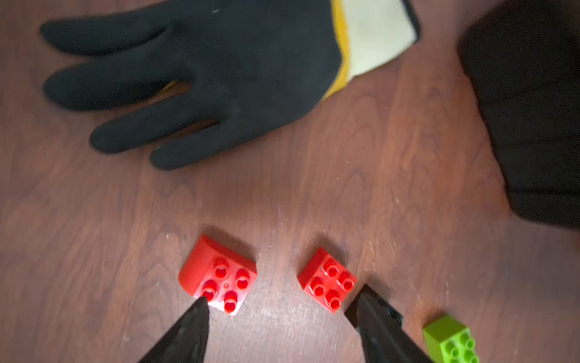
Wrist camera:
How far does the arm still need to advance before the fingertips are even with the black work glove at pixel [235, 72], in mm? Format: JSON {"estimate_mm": 94}
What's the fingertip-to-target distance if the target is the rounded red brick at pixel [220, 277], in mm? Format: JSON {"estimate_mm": 57}
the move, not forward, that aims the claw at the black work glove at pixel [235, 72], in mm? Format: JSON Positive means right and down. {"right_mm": -34, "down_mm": -90}
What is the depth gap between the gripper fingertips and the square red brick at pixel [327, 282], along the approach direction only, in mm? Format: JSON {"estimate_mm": 44}
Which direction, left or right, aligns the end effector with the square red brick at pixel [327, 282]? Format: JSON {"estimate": "right"}
